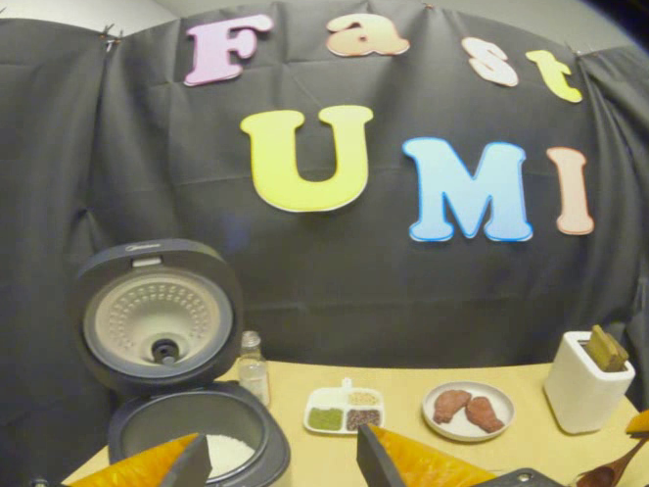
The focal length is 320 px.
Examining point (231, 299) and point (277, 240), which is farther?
point (277, 240)

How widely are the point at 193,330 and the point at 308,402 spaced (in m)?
0.348

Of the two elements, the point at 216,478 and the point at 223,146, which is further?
the point at 223,146

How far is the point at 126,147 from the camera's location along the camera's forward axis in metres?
0.801

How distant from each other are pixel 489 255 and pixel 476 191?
201 mm

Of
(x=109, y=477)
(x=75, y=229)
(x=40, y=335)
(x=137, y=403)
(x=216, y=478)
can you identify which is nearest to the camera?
(x=109, y=477)

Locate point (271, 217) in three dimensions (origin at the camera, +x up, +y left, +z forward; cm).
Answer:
(8.1, 13.7, 81.3)

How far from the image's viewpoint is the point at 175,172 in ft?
2.671

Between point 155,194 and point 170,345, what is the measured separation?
2.000 feet

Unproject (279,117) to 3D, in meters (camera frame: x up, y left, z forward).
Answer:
(0.399, 0.112, 0.793)

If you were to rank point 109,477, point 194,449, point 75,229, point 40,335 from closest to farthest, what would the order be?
point 109,477
point 194,449
point 40,335
point 75,229

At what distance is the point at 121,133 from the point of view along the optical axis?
31.41 inches

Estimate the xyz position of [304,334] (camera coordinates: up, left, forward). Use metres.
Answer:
(-0.287, 0.052, 0.837)

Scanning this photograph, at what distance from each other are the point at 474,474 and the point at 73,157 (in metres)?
1.167

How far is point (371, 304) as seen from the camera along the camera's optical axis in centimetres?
82.2

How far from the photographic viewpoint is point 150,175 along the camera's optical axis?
81.4 centimetres

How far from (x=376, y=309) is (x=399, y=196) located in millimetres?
345

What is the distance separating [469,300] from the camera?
31.90 inches

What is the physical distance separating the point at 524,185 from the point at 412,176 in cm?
35.0

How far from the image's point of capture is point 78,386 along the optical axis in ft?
2.084

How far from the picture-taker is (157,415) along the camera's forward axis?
1.176ft

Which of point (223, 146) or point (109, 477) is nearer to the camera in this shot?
point (109, 477)

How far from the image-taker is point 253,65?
781 millimetres
